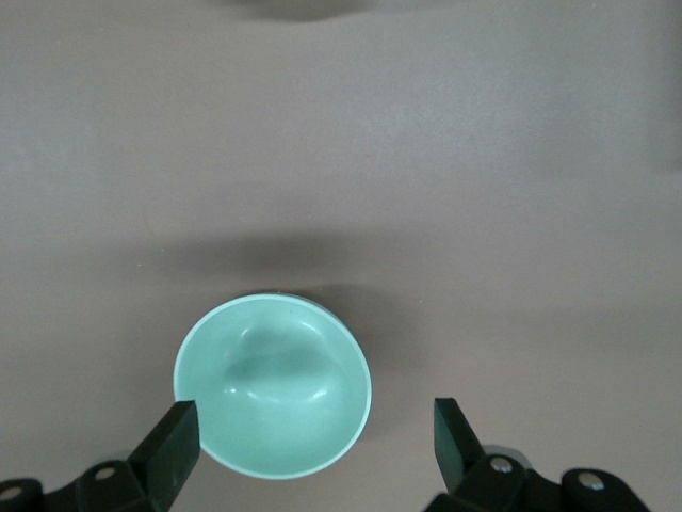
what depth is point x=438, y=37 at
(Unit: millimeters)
276 millimeters

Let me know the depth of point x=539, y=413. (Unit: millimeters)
324 millimeters

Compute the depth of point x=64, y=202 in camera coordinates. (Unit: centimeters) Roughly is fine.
31 centimeters

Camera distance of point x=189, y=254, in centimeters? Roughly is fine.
31 centimeters

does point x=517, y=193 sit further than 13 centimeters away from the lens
yep

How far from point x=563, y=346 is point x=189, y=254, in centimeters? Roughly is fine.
29 centimeters

